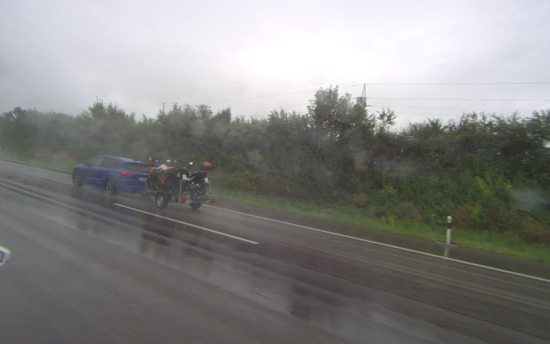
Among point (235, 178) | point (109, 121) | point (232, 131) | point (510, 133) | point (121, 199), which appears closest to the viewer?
point (121, 199)

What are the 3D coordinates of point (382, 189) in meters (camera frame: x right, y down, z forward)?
(7.02, 0.65, 18.60)

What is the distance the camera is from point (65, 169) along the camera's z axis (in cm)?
2714

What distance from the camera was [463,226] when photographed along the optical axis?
13.6 m

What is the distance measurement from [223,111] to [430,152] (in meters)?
18.8

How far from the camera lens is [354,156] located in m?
19.6

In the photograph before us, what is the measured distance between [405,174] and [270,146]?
1119 cm

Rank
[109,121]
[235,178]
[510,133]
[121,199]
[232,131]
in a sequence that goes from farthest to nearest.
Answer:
[109,121], [232,131], [235,178], [510,133], [121,199]

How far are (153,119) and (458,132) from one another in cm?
3147

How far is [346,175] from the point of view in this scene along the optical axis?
19.7m

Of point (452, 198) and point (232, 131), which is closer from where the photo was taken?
point (452, 198)

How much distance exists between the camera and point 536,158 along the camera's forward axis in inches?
613

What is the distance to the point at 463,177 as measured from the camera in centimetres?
1545

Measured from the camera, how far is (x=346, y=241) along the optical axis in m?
7.50

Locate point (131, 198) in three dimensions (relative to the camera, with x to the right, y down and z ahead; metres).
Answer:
(-5.42, 0.68, 10.60)

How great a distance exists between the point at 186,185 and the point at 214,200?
3.72 ft

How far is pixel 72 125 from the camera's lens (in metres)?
40.8

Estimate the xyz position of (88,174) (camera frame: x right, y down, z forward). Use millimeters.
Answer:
(-8277, -212, 12428)

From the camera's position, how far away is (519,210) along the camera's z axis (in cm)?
1351

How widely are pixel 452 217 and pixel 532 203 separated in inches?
207

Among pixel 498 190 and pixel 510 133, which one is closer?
pixel 498 190

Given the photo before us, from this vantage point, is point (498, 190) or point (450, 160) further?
point (450, 160)

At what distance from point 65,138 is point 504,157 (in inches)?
1981
